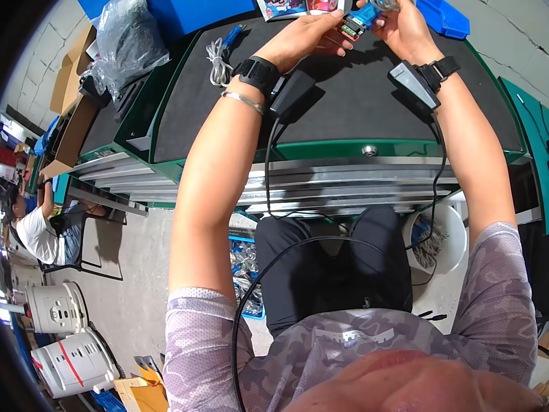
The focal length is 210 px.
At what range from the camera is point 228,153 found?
0.22 metres

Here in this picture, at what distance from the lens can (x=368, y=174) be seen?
0.38 metres

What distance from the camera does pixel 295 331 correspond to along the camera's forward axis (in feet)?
0.85

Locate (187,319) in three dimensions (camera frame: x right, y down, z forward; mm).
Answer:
(-87, 107, 170)

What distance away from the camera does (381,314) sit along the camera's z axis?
10.54 inches

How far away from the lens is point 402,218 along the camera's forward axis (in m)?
0.85

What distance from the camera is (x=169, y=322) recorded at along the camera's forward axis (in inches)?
6.86

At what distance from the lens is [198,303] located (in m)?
0.18

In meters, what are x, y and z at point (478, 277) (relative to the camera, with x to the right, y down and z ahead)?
(0.230, 0.085, 0.146)

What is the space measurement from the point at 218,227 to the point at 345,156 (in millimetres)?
204

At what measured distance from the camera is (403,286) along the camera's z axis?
1.366ft

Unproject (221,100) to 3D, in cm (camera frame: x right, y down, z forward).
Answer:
(-6.5, -12.0, 21.8)

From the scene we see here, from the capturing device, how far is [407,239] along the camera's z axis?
691mm
